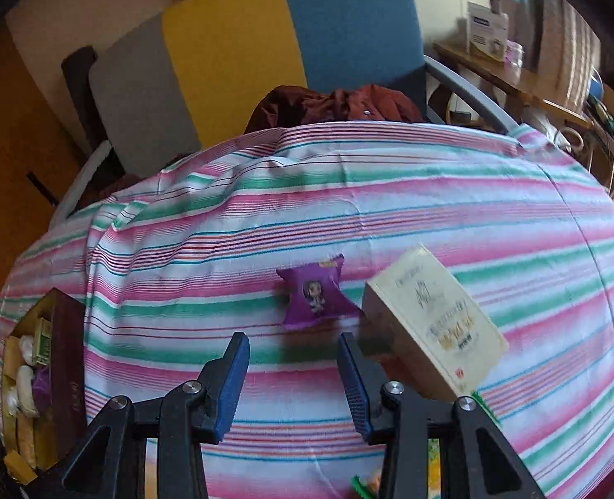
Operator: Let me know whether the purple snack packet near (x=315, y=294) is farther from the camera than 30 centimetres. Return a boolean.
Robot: False
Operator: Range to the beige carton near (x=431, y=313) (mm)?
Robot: It's about 137 millimetres away.
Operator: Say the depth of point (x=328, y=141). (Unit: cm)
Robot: Looks like 28.9 centimetres.
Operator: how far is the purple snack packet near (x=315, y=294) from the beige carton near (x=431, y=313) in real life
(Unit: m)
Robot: About 0.079 metres, straight-line.
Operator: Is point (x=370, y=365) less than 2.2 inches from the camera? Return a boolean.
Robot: False
